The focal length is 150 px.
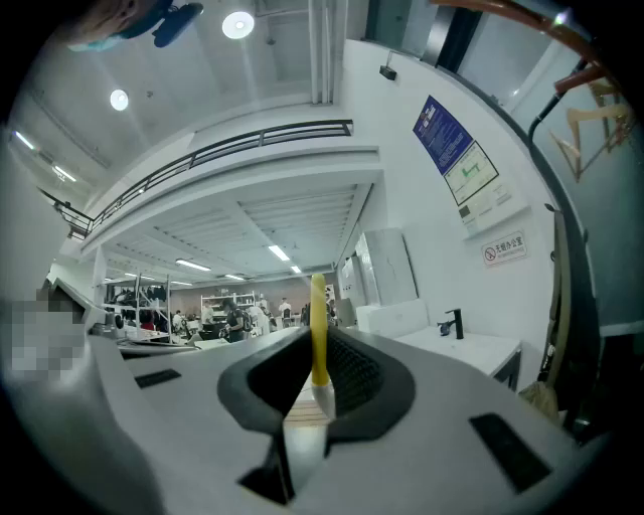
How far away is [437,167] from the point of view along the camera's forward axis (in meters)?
0.751

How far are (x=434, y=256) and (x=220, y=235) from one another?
3.672 metres

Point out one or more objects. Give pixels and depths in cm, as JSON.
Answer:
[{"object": "yellow handle", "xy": [318, 331], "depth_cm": 10.3}]

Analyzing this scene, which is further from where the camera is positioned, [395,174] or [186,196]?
[186,196]

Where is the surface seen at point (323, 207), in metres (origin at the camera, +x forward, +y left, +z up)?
(2.670, -0.018, 0.857)

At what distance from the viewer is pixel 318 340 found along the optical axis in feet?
0.335

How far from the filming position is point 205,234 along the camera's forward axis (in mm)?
2808

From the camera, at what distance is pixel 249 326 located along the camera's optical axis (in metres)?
2.697

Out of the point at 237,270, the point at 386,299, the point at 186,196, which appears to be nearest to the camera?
the point at 386,299

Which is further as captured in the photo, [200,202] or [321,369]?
[200,202]

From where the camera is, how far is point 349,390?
0.073 metres

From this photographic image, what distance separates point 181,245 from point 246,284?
285.5cm

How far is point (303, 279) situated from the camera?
556.2 centimetres

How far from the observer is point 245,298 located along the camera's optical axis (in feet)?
17.035

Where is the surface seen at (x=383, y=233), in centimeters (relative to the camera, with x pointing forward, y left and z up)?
(135.1, -57.1, 19.9)

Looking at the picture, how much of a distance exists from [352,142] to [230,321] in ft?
11.099

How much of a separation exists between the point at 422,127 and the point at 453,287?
109.2 cm

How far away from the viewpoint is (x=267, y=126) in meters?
2.015
